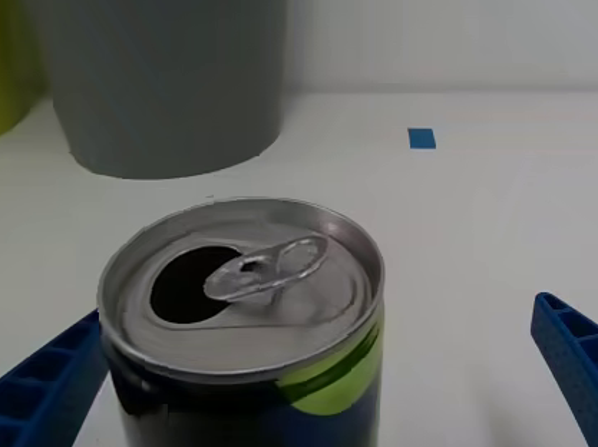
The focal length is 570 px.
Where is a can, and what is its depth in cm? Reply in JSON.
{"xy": [245, 376], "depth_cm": 8.5}
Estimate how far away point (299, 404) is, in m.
0.089
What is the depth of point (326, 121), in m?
0.456
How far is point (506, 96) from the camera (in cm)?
50.8
